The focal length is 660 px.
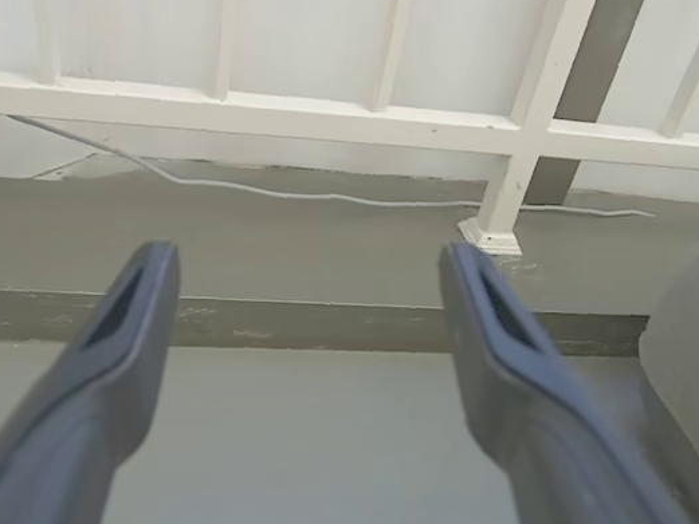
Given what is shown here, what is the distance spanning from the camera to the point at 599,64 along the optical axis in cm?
100.7

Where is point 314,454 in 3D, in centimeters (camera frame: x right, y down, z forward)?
(-3.7, 19.9, 68.7)

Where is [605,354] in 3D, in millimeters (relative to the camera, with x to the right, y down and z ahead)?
(332, 120, 897)

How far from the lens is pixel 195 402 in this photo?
0.707 m

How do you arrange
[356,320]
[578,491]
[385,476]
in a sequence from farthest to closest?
[356,320] → [385,476] → [578,491]

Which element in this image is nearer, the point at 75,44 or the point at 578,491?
the point at 578,491

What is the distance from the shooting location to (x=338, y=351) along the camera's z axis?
813 mm

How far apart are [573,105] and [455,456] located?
600 mm

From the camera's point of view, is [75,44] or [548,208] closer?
[75,44]

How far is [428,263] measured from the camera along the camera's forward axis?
0.877 m

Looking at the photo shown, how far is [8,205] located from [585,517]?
87.5 cm

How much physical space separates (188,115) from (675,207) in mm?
846

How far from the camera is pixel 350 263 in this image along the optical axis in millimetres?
843

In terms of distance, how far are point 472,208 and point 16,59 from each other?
2.263 feet

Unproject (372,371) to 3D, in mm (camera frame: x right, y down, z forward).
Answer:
(26, 130, 796)

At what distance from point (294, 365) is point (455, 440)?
19.8 cm

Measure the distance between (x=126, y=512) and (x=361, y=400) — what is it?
28.2 cm

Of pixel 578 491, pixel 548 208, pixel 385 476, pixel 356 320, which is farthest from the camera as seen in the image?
pixel 548 208

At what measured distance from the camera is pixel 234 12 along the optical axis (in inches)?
27.17

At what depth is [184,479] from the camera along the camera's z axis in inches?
25.01

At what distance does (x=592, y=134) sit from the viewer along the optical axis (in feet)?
2.803

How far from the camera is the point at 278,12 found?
92.9cm
